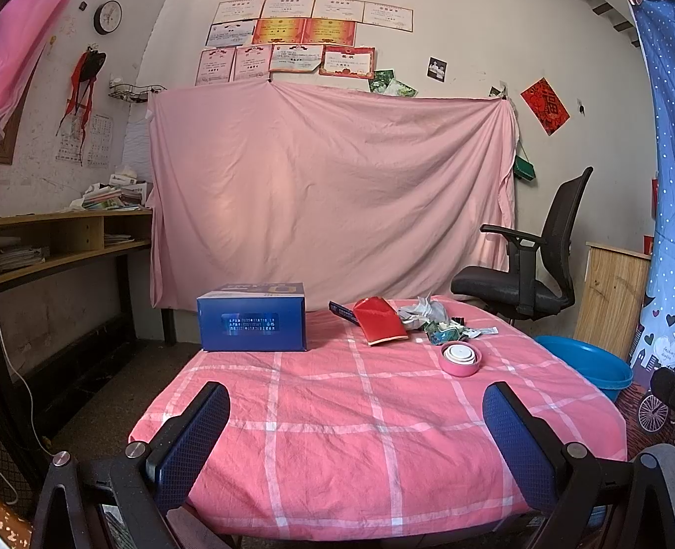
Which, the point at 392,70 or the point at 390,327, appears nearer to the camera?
the point at 390,327

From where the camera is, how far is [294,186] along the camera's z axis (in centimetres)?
138.3

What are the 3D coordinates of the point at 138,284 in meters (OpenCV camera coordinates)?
(-1.112, 0.033, 1.433)

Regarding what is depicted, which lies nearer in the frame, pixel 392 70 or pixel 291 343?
pixel 291 343

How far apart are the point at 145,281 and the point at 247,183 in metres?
0.776

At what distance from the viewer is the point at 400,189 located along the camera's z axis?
1.422 m

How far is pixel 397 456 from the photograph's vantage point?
22.3cm

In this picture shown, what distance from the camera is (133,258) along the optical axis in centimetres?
140.5

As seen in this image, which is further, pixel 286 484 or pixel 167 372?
pixel 167 372

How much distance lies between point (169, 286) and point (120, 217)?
1.395 feet

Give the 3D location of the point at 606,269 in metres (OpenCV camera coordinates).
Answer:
(0.918, -0.042, 0.737)

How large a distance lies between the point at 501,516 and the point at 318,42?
1.852 metres

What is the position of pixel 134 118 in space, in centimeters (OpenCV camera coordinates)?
(-113.5, -89.0, 124.5)

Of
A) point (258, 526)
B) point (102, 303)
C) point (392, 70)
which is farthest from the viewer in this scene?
point (392, 70)

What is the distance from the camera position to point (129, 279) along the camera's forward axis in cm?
142.8

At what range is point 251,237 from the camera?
1.392m

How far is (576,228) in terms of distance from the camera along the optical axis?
1518 millimetres

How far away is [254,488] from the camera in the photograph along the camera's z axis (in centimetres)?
19.5

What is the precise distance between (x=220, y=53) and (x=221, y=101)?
357 millimetres

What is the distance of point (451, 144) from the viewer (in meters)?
1.381

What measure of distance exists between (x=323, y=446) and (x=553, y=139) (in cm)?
207.8

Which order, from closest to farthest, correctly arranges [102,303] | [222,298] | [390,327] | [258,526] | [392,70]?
[258,526] < [222,298] < [390,327] < [102,303] < [392,70]

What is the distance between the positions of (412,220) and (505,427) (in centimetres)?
143.4
